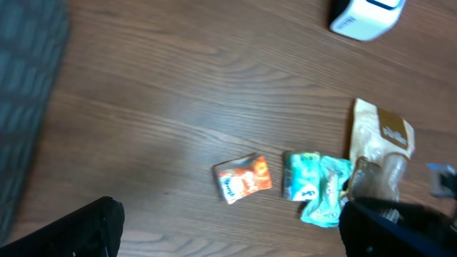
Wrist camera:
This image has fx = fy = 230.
1. The distance from the gripper fingertips to the small orange packet is what?
~23 centimeters
2. The grey basket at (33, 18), left or right of the fingertips, and how much?
Left 17 centimeters
3. Find the distance between the grey basket and the camera.
~20 centimeters
